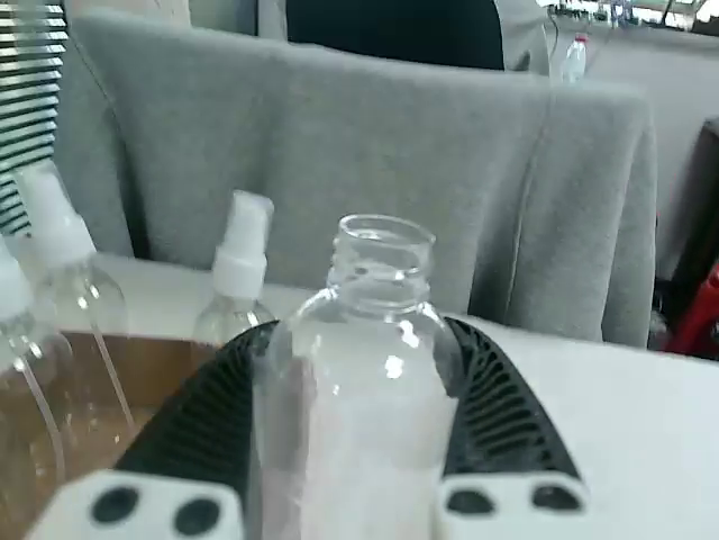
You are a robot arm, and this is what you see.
[request] Which is the more faraway one, the point at [388, 129] or the point at [125, 426]? Answer in a sentence.
[reply] The point at [388, 129] lies farther out.
[request] what is distance of the point at [356, 120] to the camera
Tell me briefly.
[reply] Maybe 0.438 metres.
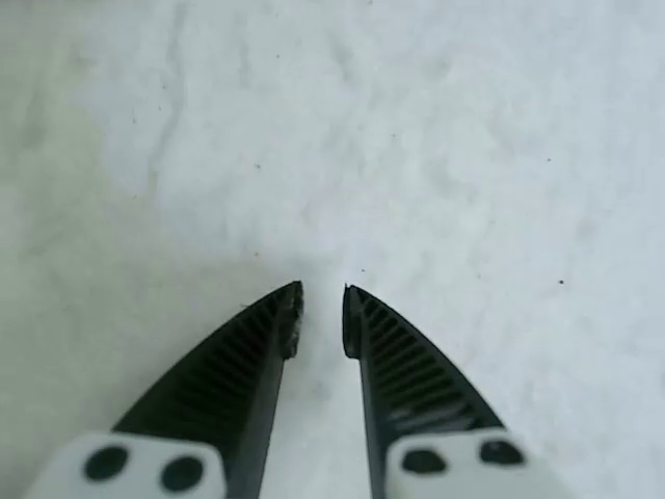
[request] what is distance of the point at [134, 265] to the camera
Tell me briefly.
[reply] Maybe 0.161 metres.
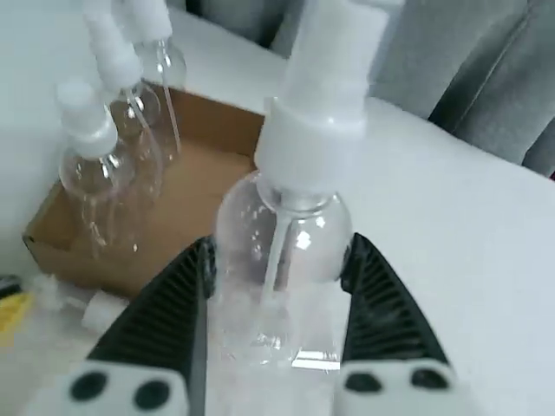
[request] what is distance of the point at [268, 214] to the camera
Tell me briefly.
[reply] Maybe 0.114 metres.
